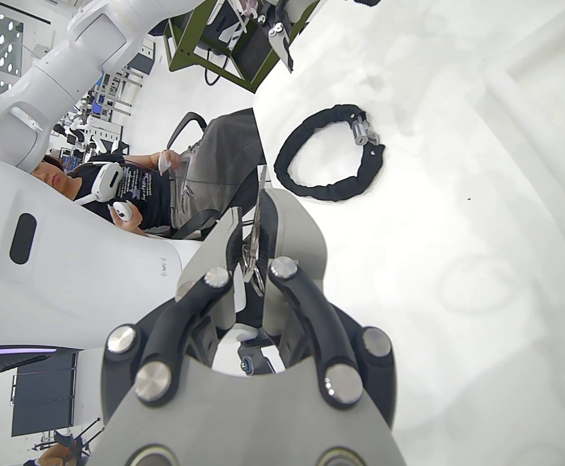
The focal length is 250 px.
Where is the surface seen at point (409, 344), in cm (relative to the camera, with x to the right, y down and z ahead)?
(16.7, 14.7, 35.3)

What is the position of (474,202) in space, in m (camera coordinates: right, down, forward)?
(0.234, -0.037, 0.313)

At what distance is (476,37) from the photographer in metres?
0.311

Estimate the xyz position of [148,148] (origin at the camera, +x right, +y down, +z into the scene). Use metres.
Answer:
(-2.210, -1.369, 3.798)

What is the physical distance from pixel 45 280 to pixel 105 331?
122mm

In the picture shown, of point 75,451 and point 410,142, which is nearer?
point 410,142

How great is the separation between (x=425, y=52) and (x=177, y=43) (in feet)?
2.842

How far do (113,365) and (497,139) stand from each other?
1.349 feet

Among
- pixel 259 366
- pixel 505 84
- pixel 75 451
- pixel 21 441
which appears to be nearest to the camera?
pixel 505 84

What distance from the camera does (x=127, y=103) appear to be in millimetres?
4795

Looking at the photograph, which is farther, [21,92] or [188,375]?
[21,92]

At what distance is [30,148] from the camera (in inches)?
13.78

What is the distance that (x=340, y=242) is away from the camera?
44.7 centimetres

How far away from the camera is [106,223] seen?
0.421 meters

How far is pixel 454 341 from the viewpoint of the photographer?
0.317 m

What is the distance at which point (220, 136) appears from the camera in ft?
2.571

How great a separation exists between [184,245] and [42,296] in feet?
0.911

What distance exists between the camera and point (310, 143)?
1.687 feet

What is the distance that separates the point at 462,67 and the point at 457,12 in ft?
0.302

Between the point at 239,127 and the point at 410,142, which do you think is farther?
the point at 239,127

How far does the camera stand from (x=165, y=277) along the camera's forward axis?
45.7 centimetres

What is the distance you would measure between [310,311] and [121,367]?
0.176ft

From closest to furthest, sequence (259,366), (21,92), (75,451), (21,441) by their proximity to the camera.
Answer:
1. (21,92)
2. (259,366)
3. (75,451)
4. (21,441)
